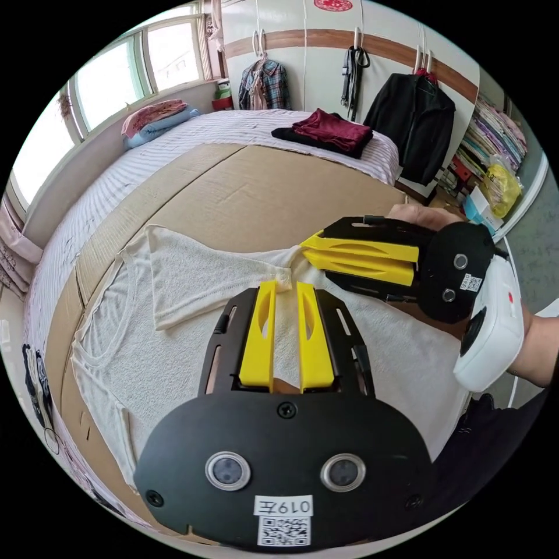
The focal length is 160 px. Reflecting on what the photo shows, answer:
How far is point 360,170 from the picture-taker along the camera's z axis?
0.40m

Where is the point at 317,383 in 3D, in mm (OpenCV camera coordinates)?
(15, 42, 62)

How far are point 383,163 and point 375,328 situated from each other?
0.67 meters

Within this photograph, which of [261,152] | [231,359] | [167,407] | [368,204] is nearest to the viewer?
[231,359]

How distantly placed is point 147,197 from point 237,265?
0.48m

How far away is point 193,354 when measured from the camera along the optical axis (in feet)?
0.69

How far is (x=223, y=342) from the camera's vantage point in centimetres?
7.7

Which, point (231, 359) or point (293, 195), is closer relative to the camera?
point (231, 359)

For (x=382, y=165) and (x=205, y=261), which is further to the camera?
(x=382, y=165)

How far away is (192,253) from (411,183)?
199.4cm

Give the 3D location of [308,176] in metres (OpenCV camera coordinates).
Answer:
(0.073, -0.283, 0.381)

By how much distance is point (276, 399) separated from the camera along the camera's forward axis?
0.163 ft

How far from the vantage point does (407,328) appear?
21.3cm

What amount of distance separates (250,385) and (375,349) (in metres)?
0.21

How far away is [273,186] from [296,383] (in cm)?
41.3

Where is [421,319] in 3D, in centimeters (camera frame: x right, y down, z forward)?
(24.4, 6.2, 21.9)

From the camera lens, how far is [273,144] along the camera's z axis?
522 mm

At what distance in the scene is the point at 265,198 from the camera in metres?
0.35

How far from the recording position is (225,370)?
65 millimetres

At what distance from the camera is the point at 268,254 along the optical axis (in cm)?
26.8

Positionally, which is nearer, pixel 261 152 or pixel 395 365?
pixel 395 365

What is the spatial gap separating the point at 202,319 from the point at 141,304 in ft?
0.47

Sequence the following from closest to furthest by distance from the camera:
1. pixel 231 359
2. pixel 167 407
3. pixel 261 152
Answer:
pixel 231 359, pixel 167 407, pixel 261 152
